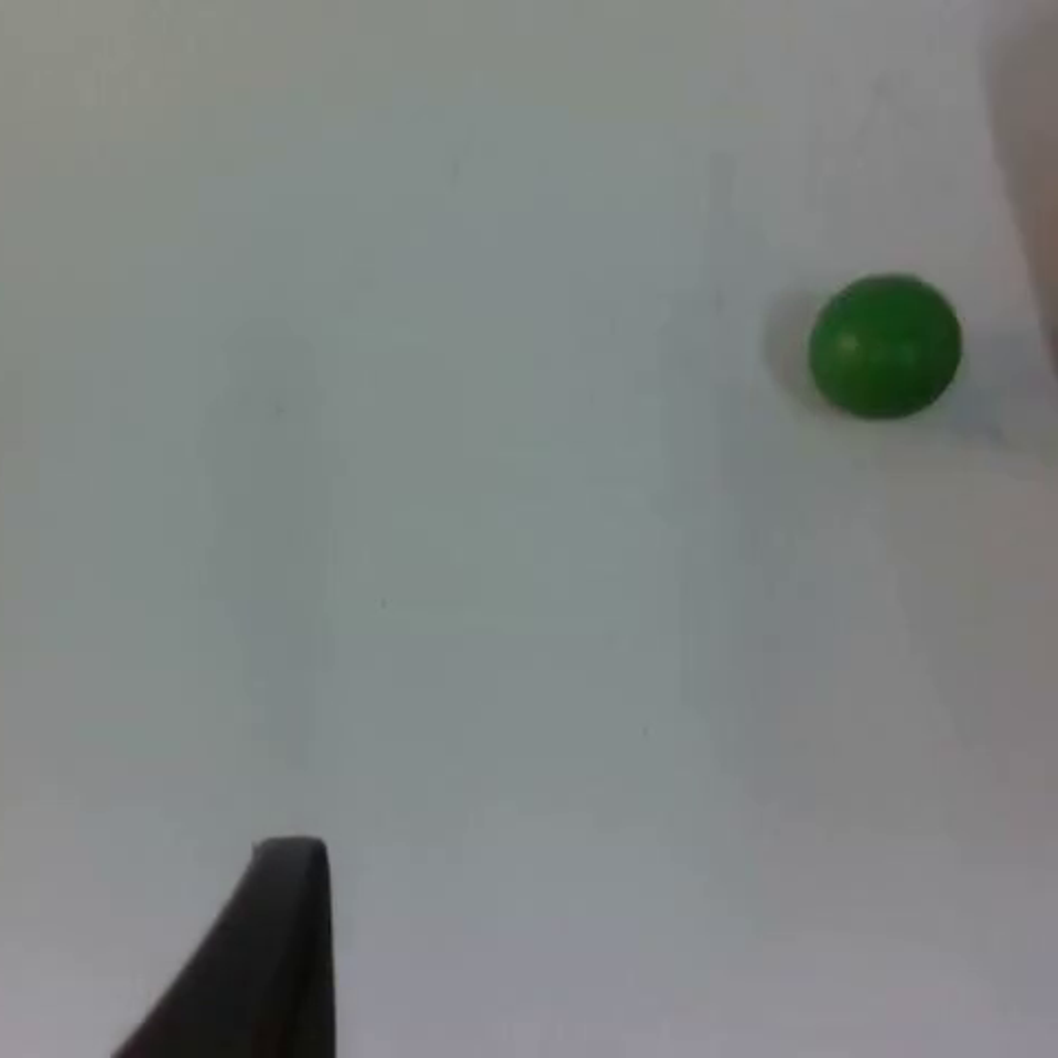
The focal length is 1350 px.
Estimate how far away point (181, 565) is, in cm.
41.8
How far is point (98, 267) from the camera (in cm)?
44.9
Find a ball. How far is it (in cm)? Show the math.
Pixel: (884, 344)
Opposite edges: (878, 275), (892, 418)
Apparent size = √((892 - 878)² + (418 - 275)²) = 144 px
True size ≈ 4.4 cm
Distance = focal length · true size / apparent size = 1350 · 4.4 / 144 = 41.3 cm
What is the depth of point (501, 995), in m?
0.383
